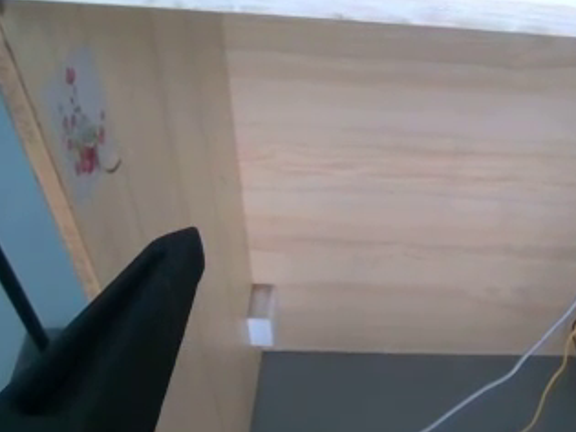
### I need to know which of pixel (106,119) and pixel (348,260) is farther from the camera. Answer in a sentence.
Pixel (348,260) is more distant.

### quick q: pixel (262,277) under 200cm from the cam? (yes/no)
Yes.

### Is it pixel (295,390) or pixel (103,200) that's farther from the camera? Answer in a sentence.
It would be pixel (295,390).

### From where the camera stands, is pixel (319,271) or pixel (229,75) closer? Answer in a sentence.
Pixel (229,75) is closer to the camera.

